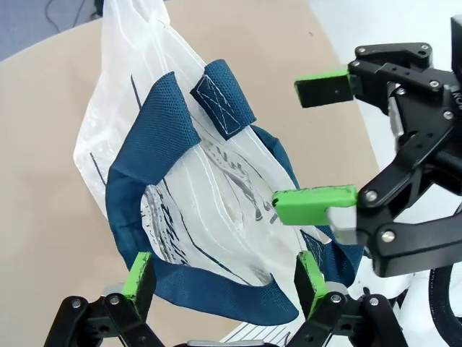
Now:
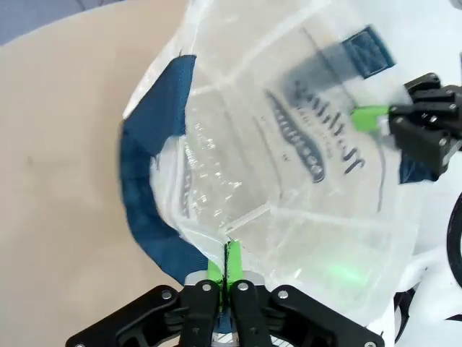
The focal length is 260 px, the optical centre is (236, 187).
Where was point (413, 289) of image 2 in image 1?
[402, 294]
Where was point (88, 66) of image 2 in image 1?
[37, 105]
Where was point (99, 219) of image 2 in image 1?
[61, 258]
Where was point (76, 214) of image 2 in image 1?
[40, 254]
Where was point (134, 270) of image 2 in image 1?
hidden
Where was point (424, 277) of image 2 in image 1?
[413, 282]
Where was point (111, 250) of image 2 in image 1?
[77, 287]
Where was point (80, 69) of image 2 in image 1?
[30, 109]
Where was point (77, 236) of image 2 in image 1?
[44, 276]
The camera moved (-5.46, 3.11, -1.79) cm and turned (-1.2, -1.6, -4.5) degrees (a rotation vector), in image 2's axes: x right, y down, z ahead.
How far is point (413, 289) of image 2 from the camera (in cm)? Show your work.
In image 1: (402, 294)
Lens distortion: too large to triangulate
Estimated depth ≈ 59.4 cm
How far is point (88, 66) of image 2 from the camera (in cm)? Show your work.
In image 1: (37, 105)
Lens distortion: too large to triangulate
Estimated depth ≈ 31.6 cm
